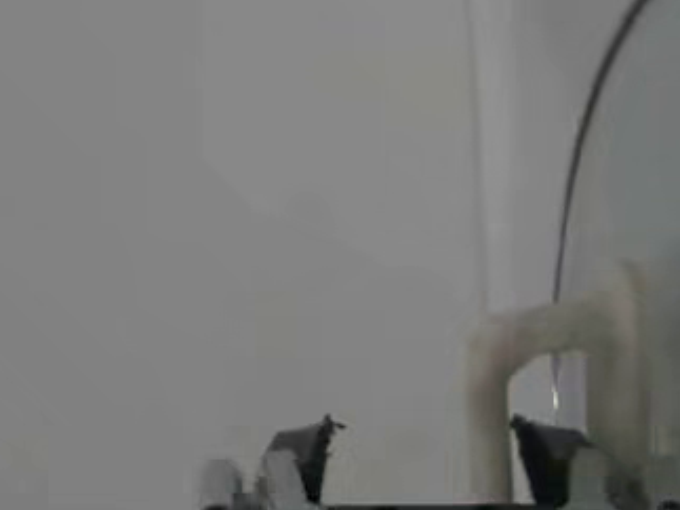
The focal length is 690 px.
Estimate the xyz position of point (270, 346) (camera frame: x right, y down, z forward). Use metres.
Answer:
(-0.052, 0.070, 0.530)

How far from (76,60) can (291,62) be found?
161mm

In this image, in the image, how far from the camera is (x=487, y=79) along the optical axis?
473 mm

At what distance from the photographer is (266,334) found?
0.530m

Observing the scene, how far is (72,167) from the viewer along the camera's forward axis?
535mm

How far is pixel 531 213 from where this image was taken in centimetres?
38.6

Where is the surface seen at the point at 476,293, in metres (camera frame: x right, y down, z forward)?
(0.107, 0.030, 0.533)

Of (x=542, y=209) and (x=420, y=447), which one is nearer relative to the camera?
(x=542, y=209)

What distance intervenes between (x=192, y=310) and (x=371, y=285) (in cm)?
13.7

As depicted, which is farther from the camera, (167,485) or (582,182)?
(167,485)

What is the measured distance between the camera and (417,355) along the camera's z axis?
533 millimetres

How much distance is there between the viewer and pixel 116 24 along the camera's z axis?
543mm

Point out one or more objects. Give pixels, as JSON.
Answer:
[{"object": "handle", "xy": [556, 340]}]

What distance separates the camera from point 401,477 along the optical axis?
0.527 m

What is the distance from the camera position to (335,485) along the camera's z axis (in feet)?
1.728

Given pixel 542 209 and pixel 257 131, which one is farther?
pixel 257 131

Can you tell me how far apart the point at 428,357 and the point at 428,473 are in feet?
0.294

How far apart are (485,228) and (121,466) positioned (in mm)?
322
